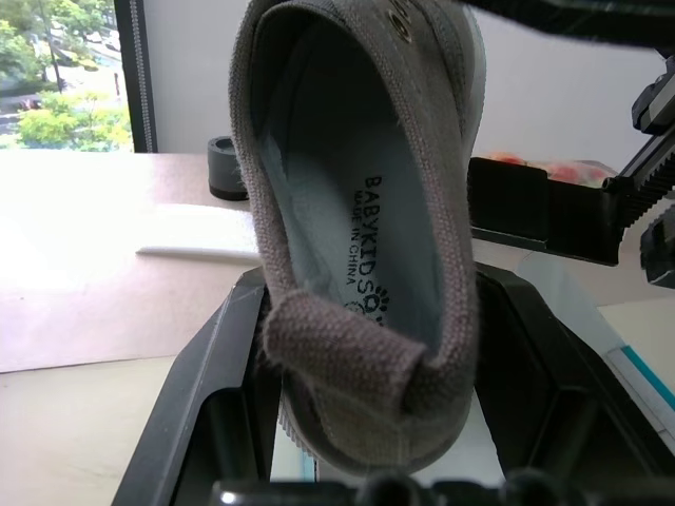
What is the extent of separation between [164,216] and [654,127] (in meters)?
0.429

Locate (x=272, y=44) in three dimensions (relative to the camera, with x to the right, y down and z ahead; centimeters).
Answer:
(-1.4, -4.5, 8.9)

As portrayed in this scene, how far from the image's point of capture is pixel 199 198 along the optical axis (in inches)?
19.96

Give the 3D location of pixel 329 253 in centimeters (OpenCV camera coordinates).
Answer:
(-0.2, 0.0, 10.6)

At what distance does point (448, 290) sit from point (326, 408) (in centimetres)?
2.8

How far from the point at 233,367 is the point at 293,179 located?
0.055m

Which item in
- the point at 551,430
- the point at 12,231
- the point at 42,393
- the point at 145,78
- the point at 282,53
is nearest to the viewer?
the point at 551,430

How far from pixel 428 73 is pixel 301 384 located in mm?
62

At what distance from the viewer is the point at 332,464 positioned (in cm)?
7.9

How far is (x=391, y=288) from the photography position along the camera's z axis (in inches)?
3.96

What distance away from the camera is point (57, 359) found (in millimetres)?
274

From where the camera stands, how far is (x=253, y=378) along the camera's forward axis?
64 millimetres

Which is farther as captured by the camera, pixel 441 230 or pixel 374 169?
pixel 374 169

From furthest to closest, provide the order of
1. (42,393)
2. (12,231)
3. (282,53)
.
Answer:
(12,231) → (42,393) → (282,53)

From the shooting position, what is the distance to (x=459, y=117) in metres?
0.089

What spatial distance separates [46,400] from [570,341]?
0.293 m

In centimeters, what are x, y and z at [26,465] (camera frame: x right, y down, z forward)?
(-16.5, 11.2, 21.6)

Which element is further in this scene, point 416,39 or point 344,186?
point 344,186

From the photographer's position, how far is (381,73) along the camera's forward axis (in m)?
0.072

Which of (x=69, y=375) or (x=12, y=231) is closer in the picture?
(x=69, y=375)

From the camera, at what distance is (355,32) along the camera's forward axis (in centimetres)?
7.4

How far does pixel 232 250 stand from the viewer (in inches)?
15.99

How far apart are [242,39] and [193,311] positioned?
0.928 feet
